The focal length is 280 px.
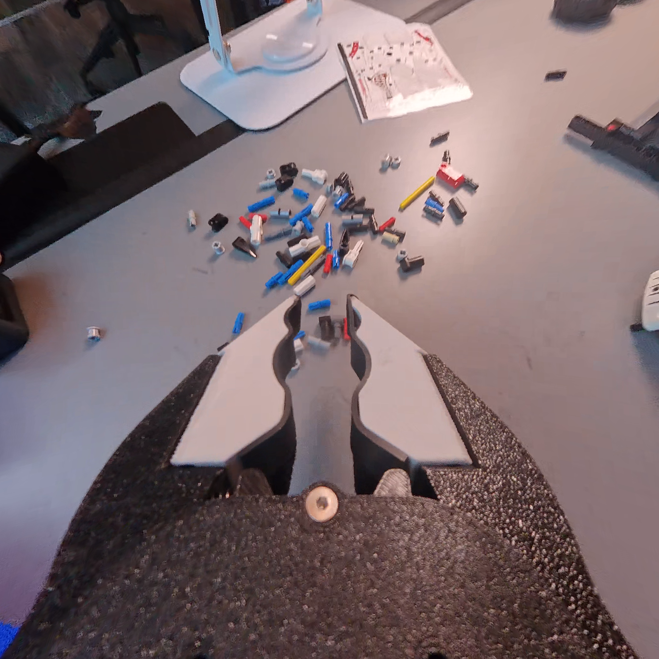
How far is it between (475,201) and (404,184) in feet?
0.187

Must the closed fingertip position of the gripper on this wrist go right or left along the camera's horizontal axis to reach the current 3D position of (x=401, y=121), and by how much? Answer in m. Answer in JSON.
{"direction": "right", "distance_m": 0.067}

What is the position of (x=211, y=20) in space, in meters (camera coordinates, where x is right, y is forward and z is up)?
(-0.110, 0.258, 0.288)

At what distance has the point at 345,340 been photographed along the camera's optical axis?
0.184 metres

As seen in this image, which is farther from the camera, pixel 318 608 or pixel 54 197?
pixel 54 197

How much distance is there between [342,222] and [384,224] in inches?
1.27

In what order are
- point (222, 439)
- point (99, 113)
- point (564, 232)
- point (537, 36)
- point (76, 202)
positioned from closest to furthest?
point (222, 439)
point (564, 232)
point (76, 202)
point (537, 36)
point (99, 113)

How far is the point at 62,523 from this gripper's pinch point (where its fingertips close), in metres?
0.200

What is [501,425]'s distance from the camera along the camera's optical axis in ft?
0.236

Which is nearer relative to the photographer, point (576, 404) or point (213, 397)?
point (213, 397)

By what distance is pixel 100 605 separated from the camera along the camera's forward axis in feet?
0.133

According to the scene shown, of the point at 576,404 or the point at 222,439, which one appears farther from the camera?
the point at 576,404

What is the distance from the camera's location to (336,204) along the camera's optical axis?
22.2cm

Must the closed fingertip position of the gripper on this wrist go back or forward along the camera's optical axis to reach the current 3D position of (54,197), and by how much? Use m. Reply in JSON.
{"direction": "forward", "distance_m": 0.112}

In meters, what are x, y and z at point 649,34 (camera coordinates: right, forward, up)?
(0.306, 0.264, 0.282)

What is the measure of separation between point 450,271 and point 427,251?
0.074ft

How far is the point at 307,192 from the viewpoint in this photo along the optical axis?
0.236 metres

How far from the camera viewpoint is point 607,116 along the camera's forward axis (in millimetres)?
232

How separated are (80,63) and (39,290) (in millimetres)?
2618

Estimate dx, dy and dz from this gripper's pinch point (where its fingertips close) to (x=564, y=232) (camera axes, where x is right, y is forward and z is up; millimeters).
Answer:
(168, 45, 54)

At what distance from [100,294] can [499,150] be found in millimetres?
345

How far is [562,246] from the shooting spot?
0.634 feet

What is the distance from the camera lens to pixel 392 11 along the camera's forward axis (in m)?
0.326

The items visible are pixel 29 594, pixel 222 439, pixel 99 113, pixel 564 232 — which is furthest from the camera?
pixel 99 113

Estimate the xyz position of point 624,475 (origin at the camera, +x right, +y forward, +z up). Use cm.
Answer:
(15.2, 14.2, -7.5)

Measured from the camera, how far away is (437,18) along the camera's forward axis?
0.312 metres

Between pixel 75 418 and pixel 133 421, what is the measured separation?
0.042 m
